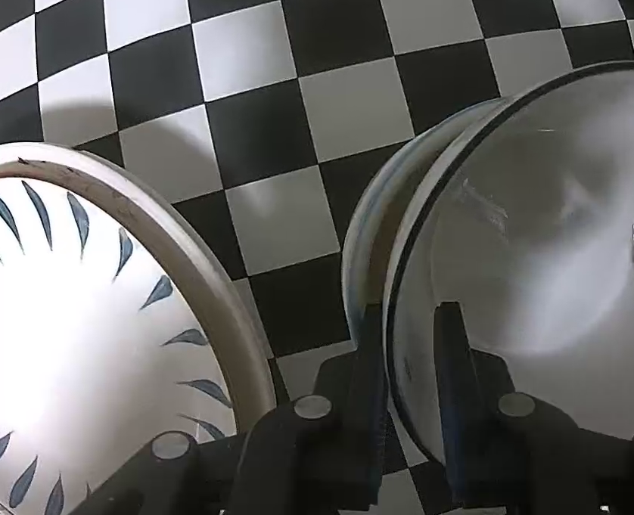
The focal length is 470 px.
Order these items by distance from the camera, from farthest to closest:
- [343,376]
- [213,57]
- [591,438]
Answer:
[213,57] > [343,376] > [591,438]

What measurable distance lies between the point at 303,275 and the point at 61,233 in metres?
0.11

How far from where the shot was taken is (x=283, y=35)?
18.7 cm

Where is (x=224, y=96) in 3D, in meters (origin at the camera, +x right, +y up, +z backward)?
(-0.043, 0.069, -0.191)

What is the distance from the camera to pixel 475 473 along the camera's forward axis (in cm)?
6.7

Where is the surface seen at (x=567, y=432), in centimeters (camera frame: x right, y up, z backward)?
(4.0, -3.1, -6.5)

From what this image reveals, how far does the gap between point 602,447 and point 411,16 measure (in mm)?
188

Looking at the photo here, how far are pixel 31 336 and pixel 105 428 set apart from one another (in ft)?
0.18

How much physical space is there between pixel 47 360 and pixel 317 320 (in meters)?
0.13

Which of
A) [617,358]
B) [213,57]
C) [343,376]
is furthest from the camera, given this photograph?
[213,57]

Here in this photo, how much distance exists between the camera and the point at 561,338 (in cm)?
14.2

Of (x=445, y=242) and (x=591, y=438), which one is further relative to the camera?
(x=445, y=242)

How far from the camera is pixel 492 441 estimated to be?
0.234ft

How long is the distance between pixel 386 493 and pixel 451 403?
169 mm

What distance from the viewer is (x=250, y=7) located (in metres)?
0.18

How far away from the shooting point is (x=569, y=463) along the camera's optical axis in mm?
59

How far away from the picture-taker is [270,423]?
78 mm

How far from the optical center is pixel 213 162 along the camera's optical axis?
7.69 inches

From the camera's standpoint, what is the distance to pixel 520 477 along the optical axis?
0.06m

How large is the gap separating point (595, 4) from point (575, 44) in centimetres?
3.0

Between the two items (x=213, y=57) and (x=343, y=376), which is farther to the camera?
(x=213, y=57)

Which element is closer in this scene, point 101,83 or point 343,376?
point 343,376

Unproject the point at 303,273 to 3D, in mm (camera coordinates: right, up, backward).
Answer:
(-6, -7, -202)
